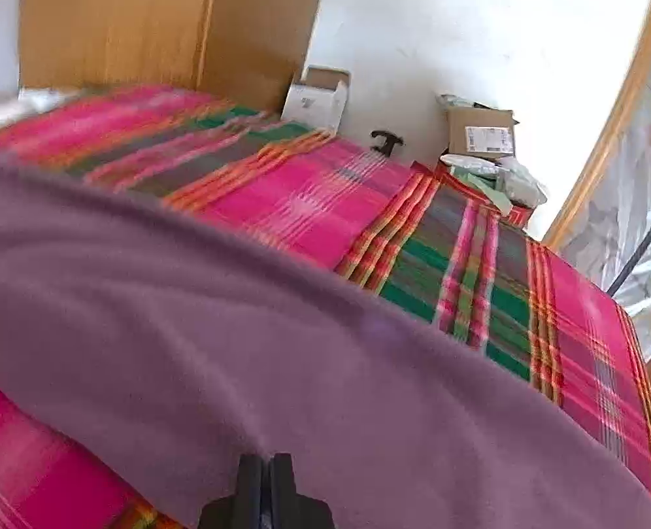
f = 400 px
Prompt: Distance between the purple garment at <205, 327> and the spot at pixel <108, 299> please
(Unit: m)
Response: 0.045 m

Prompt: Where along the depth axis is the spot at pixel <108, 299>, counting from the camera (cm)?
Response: 15.5 cm

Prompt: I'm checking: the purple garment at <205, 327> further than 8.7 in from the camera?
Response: nope

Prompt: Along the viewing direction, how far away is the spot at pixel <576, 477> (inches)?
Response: 6.2 in

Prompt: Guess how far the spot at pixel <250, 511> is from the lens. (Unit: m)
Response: 0.079 m

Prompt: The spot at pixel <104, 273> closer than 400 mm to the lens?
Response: yep

